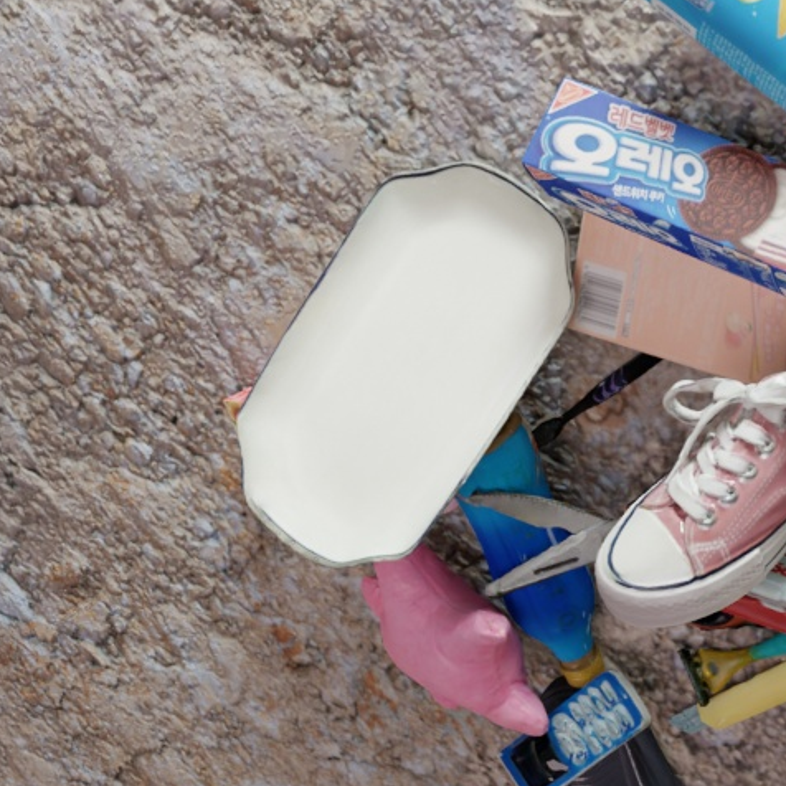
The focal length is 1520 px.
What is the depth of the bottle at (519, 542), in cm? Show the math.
Opposite edges: (487, 449), (585, 682)
True size: about 17.2 cm
Size in pixels = sqrt((585 - 487)^2 + (682 - 449)^2) = 253 px
Depth = focal length * true size / size in pixels = 1520 * 17.2 / 253 = 103.3 cm
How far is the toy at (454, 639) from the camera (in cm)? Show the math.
Opposite edges: (372, 566), (547, 724)
True size: about 16.8 cm
Size in pixels = sqrt((547 - 372)^2 + (724 - 566)^2) = 236 px
Depth = focal length * true size / size in pixels = 1520 * 16.8 / 236 = 108.2 cm
